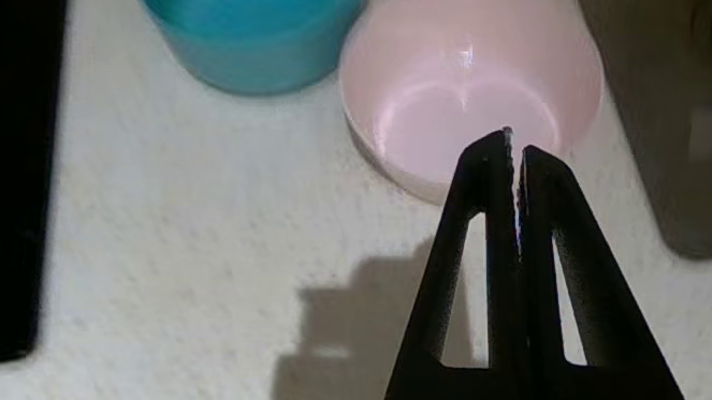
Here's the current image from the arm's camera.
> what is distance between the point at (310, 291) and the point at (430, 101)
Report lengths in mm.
The distance is about 120 mm.
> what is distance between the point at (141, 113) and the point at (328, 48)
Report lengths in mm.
The distance is about 105 mm.
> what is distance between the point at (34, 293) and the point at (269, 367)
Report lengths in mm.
The distance is about 114 mm.
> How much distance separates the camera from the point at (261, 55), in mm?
Estimated at 336 mm.
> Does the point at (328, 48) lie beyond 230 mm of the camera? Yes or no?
Yes.
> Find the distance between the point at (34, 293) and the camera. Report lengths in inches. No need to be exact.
Roughly 13 in.
